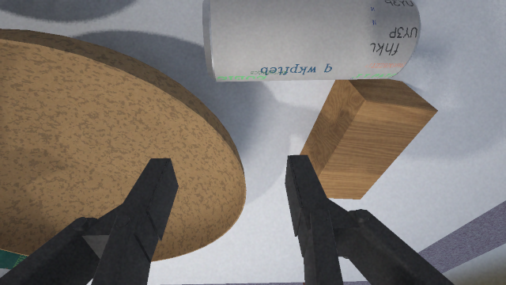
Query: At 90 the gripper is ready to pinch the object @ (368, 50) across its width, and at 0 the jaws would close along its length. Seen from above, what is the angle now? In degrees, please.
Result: 2
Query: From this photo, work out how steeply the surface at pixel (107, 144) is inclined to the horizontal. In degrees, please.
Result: 0
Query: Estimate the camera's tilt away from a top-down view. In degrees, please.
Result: 42
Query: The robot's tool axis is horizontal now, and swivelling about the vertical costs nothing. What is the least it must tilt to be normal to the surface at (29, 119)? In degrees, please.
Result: 68
